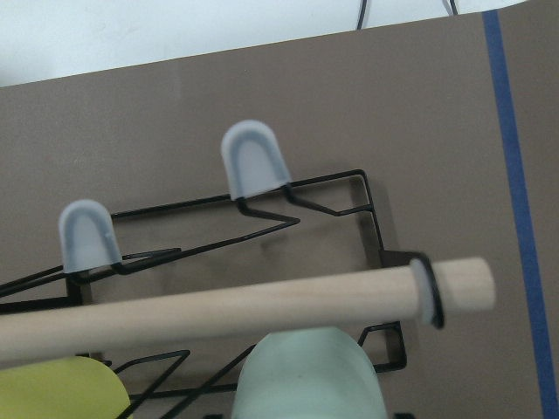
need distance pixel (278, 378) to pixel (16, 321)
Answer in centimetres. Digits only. 8.8
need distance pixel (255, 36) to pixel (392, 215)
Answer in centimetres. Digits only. 25.3
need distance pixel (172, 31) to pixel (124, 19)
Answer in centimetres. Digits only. 6.0
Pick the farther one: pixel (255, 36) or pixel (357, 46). pixel (255, 36)
